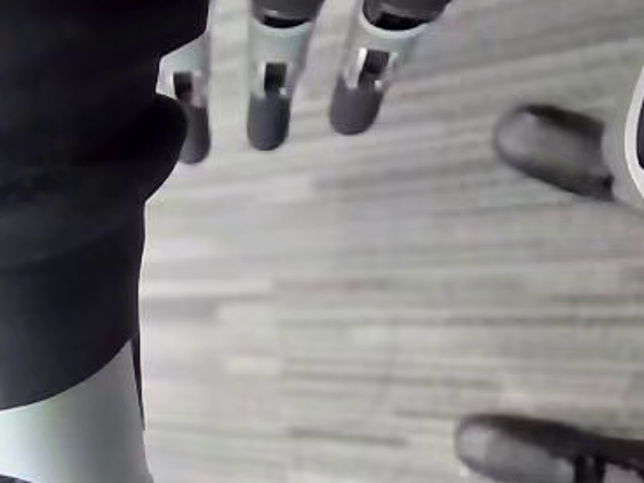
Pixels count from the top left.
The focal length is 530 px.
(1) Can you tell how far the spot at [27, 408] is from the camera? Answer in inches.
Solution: 2.4
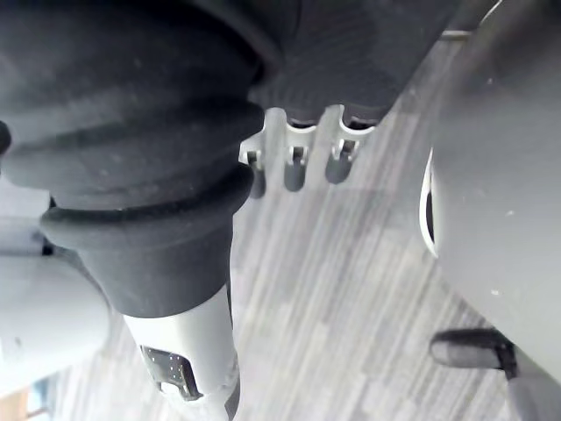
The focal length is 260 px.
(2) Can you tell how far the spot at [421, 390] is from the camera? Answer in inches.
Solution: 22.3
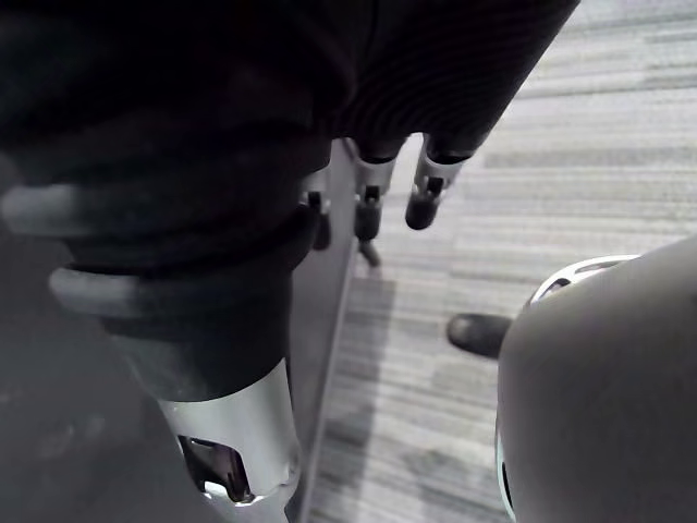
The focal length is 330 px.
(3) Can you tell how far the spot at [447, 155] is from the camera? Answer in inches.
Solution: 4.6
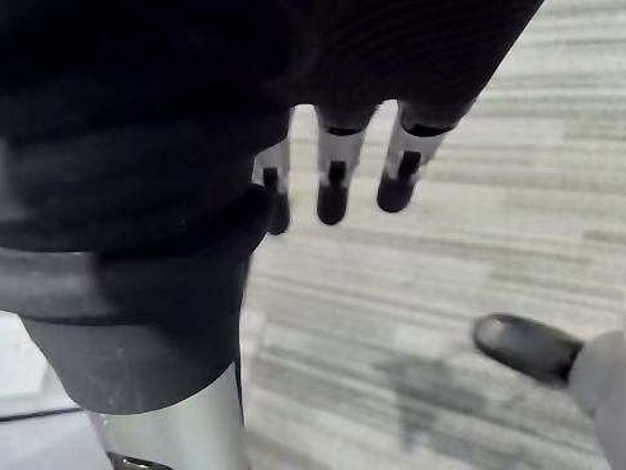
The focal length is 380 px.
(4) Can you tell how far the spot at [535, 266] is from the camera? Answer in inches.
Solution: 21.3
